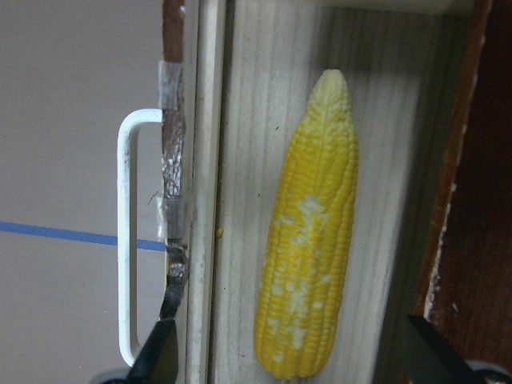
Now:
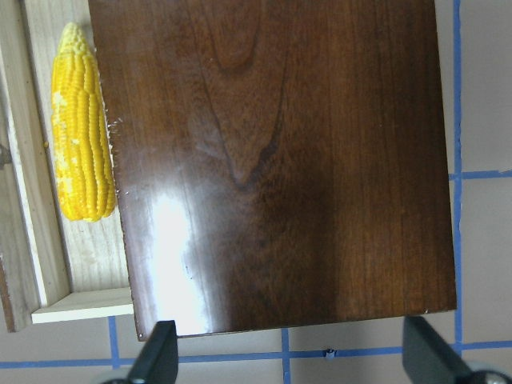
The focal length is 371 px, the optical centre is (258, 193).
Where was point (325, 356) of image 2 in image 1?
out of view
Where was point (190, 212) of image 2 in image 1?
out of view
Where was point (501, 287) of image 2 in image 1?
out of view
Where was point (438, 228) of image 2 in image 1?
out of view
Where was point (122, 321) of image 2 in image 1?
out of view
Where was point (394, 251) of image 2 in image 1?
out of view
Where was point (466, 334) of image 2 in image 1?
out of view
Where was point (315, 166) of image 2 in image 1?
out of view
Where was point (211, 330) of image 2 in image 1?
out of view
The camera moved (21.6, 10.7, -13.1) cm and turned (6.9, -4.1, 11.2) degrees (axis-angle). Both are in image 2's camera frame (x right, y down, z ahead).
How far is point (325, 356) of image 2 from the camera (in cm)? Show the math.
Match in image 1: out of view, so can't triangulate
Depth ≈ 51.3 cm
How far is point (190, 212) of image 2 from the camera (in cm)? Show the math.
Match in image 1: out of view, so can't triangulate
Depth ≈ 29.1 cm
